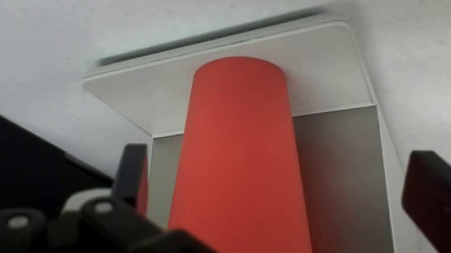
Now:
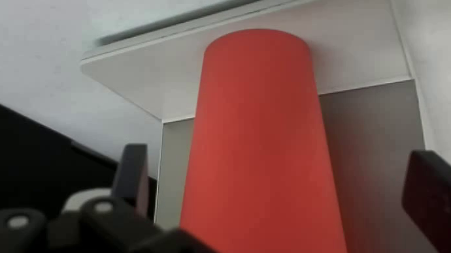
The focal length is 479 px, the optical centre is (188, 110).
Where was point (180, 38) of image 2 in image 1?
[173, 61]
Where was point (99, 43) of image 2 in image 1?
[100, 63]
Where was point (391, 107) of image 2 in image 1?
[355, 130]
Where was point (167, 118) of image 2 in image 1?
[157, 133]
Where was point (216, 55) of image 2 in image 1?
[203, 78]
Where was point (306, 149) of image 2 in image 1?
[279, 161]
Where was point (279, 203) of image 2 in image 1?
[254, 205]
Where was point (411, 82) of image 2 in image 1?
[373, 108]
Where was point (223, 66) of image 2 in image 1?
[210, 87]
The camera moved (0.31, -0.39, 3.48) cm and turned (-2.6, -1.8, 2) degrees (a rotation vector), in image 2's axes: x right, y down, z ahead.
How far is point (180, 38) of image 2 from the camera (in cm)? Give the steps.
Same point in image 1: (173, 61)
Lens distortion: small
With the camera's turn undone = (173, 61) rotated by (2.6, 1.8, -2) degrees = (186, 39)
Disparity in x = 186 − 180 = 6 px, too small to triangulate
Depth by eye ≈ 25.4 cm
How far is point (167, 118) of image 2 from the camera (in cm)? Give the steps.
Same point in image 1: (157, 133)
Lens distortion: small
With the camera's turn undone = (157, 133) rotated by (2.6, 1.8, -2) degrees = (173, 112)
Disparity in x = 173 − 167 = 6 px, too small to triangulate
Depth by eye ≈ 35.4 cm
